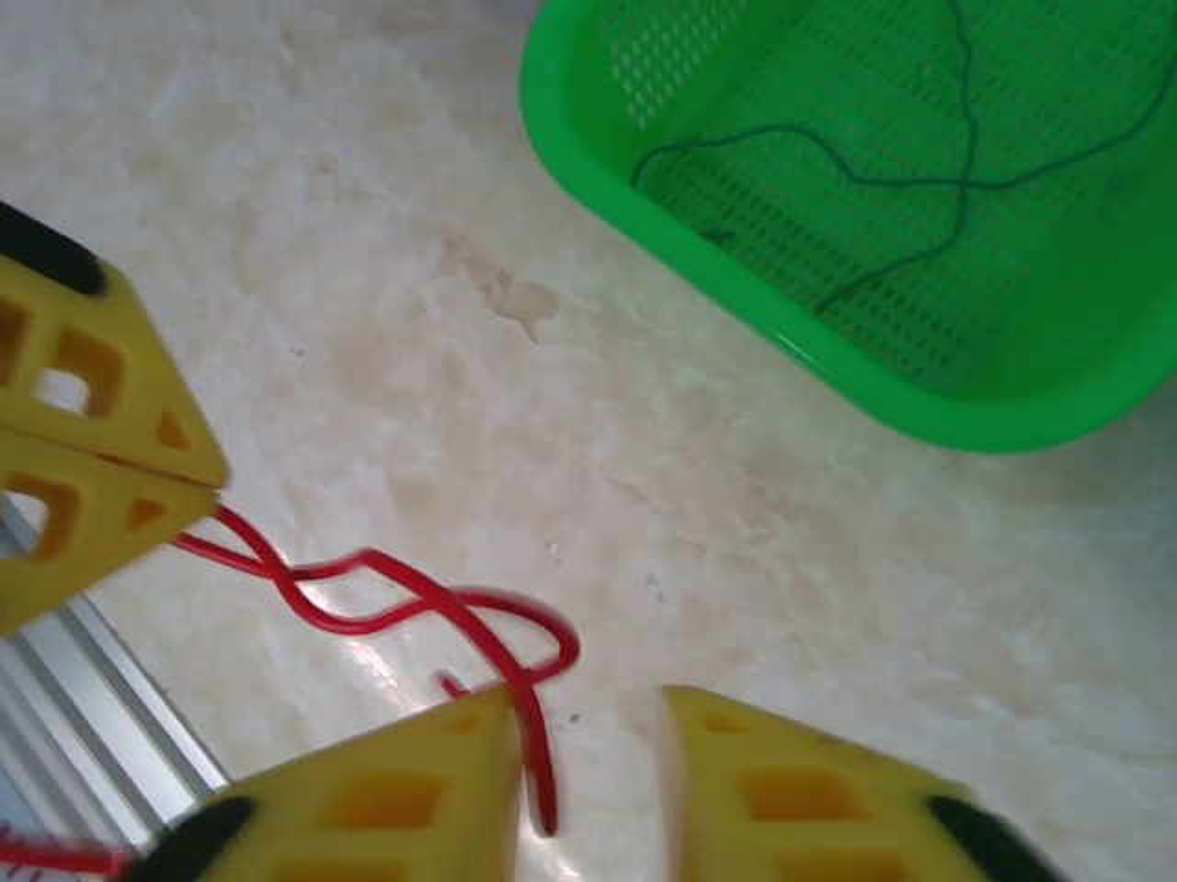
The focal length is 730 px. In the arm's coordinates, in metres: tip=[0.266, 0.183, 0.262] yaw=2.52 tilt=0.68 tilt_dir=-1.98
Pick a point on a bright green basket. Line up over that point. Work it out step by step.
Bright green basket: pixel (1016, 340)
Going straight down, the gripper lands at: (680, 635)
Offset right in the image ~ 0.153 m
Offset up in the image ~ 0.129 m
Image right, in the arm's axes = (cos(yaw), sin(yaw)) = (cos(2.52), sin(2.52)) = (-0.813, 0.582)
Image up, in the arm's axes = (-sin(yaw), cos(yaw)) = (-0.582, -0.813)
Move = offset right * image right + offset up * image up = 0.153 * (-0.813, 0.582) + 0.129 * (-0.582, -0.813) = (-0.199, -0.016) m
New position = tip + move = (0.266, 0.183) + (-0.199, -0.016) = (0.067, 0.167) m
Length of the move = sqrt((-0.199)**2 + (-0.016)**2) = 0.200 m
Lined up before the move (within 0.02 m)? 0.200 >= 0.02, so no
